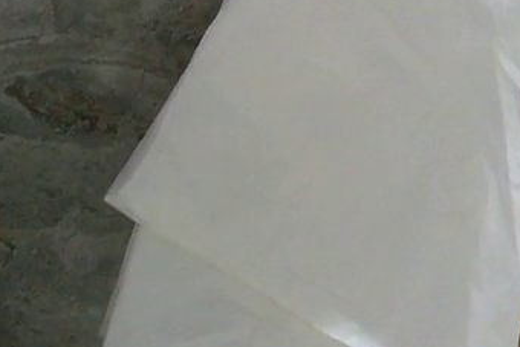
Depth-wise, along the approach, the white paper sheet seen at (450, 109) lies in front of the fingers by 12 centimeters.
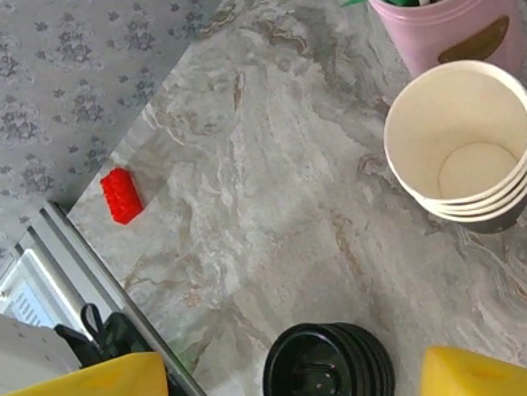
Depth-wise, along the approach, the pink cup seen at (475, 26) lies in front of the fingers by 31 centimeters.
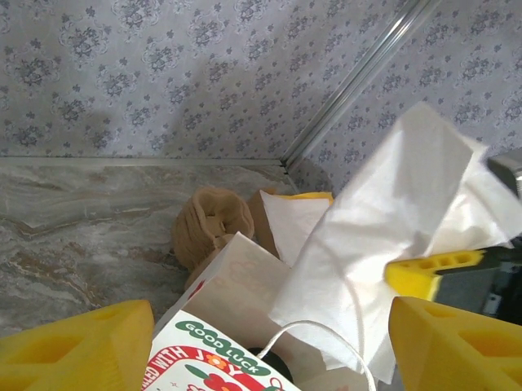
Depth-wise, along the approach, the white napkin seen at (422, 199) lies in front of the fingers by 13 centimeters.
